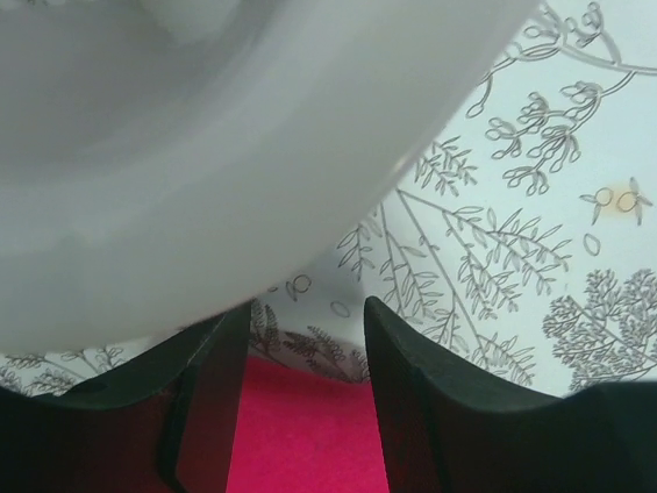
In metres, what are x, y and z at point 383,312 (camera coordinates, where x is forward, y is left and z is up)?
(0.124, -0.015, -0.018)

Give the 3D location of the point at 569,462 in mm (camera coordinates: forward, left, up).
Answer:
(37, -19, -17)

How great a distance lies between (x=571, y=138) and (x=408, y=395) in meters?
0.109

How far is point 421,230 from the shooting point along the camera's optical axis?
0.150 m

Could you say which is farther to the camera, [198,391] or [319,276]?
[319,276]

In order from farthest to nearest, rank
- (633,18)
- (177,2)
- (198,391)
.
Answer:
(633,18), (177,2), (198,391)

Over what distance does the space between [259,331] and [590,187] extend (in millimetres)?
119

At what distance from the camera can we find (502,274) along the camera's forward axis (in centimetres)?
15.9

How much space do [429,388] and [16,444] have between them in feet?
0.191

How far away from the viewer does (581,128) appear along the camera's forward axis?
14.6 cm

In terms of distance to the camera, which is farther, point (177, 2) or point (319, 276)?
point (319, 276)

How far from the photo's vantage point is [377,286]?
0.155m

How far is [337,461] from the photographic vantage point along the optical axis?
176 mm

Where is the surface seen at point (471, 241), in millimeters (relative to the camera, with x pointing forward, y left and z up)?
(154, -47, 2)

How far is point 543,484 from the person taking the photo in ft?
0.135

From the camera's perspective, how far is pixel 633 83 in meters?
0.143

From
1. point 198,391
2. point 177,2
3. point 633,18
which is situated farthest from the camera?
point 633,18

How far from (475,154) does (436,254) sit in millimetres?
34

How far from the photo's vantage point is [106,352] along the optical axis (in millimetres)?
150

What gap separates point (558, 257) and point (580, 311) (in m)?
0.025

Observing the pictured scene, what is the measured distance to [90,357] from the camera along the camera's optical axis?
0.150 m

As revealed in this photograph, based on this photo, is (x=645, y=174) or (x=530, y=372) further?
(x=530, y=372)

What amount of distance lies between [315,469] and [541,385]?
9.3cm
